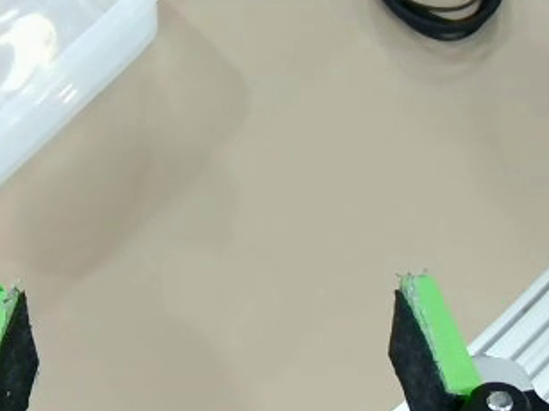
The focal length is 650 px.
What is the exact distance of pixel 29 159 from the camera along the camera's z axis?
52.4 centimetres

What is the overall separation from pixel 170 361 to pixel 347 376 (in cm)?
13.7

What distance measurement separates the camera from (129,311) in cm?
50.2

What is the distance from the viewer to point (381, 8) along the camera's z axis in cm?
55.3

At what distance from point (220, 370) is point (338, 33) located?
299 mm

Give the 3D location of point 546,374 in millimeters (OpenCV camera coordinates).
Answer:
(288, 182, 633)

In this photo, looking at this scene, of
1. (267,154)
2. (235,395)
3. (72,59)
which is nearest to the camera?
(72,59)

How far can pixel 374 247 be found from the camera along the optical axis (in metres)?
0.51

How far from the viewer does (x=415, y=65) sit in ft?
1.78

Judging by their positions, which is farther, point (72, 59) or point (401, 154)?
point (401, 154)

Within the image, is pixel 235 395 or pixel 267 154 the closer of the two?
pixel 235 395

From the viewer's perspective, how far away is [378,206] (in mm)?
519

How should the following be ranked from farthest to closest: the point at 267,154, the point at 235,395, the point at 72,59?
the point at 267,154
the point at 235,395
the point at 72,59

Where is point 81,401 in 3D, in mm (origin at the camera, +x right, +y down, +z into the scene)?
(-150, 159, 488)

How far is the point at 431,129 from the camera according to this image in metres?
0.53

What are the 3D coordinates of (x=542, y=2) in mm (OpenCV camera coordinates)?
(256, -183, 554)

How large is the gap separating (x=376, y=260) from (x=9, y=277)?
29.9cm

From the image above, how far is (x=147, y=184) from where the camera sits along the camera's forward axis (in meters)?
0.52

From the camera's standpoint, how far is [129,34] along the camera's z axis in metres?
0.48

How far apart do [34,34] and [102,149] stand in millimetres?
127

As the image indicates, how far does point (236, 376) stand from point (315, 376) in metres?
0.06

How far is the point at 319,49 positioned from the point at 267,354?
0.845 feet

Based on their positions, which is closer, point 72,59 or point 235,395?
point 72,59
